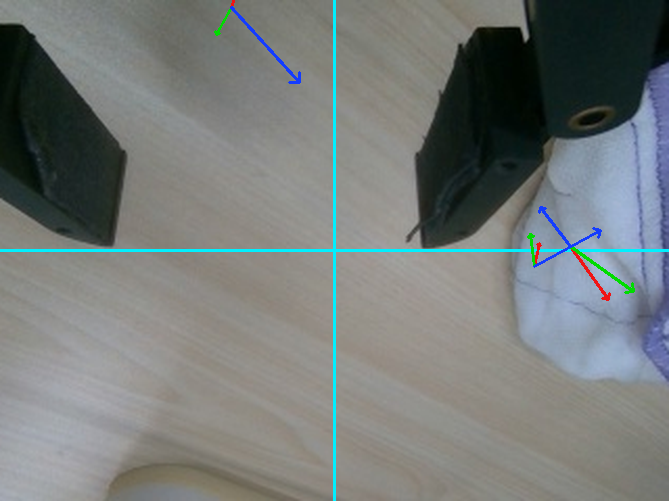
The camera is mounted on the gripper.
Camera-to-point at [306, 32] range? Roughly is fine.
Approximately 12 cm

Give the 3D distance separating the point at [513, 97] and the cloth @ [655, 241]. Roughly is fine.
Approximately 10 cm

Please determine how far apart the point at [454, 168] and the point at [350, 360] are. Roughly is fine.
Approximately 13 cm

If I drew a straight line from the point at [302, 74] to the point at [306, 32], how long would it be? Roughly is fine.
Approximately 1 cm

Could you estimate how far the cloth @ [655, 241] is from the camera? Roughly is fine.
Approximately 14 cm

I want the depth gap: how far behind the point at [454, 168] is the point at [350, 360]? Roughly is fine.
Approximately 12 cm

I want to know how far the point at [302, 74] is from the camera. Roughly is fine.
Approximately 13 cm

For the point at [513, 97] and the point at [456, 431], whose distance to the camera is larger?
The point at [456, 431]

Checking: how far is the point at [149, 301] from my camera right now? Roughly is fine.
Approximately 17 cm

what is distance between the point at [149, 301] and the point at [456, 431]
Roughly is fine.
Approximately 16 cm

